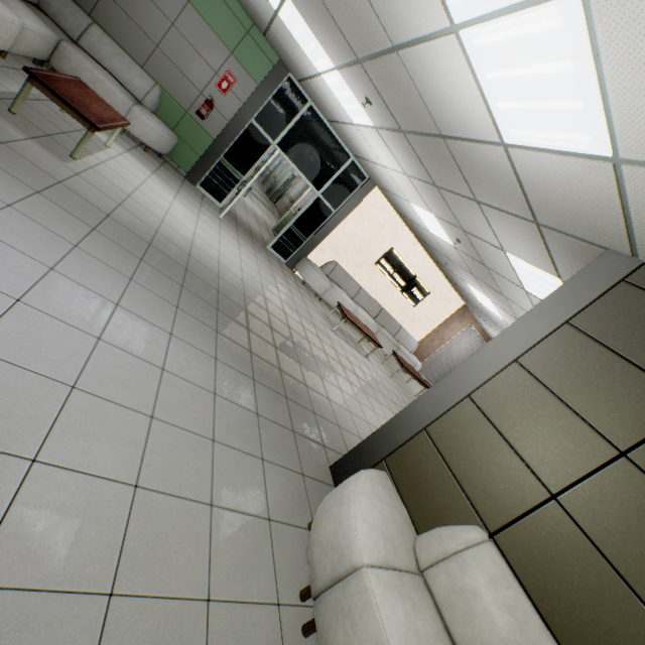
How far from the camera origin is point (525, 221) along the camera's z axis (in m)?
3.53

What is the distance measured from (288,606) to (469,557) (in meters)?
1.20

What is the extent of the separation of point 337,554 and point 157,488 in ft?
3.84

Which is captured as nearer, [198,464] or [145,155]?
[198,464]

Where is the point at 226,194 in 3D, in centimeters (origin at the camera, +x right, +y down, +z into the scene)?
(-240, -321, 805)

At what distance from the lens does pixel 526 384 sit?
2.62 m

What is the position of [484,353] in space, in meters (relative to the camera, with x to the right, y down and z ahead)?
(1.49, 0.28, 2.97)

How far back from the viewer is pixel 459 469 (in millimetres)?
2623

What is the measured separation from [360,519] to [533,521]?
3.79ft

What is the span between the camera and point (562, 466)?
7.21 ft

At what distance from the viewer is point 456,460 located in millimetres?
2676

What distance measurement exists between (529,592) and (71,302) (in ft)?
11.9

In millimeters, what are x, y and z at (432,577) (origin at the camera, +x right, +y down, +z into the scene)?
(726, 1682, 2123)

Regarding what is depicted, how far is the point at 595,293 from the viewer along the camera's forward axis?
8.57 feet

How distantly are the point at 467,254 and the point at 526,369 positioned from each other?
4.43 meters

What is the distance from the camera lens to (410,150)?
472 centimetres

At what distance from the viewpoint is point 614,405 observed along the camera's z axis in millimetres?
2186

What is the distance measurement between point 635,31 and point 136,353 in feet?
11.2

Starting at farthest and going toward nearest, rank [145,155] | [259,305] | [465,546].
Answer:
[145,155]
[259,305]
[465,546]

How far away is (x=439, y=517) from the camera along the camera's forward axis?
2.53m

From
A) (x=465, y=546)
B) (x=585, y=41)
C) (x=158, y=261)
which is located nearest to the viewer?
(x=585, y=41)

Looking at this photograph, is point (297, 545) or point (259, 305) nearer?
point (297, 545)

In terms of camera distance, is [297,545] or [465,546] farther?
[297,545]
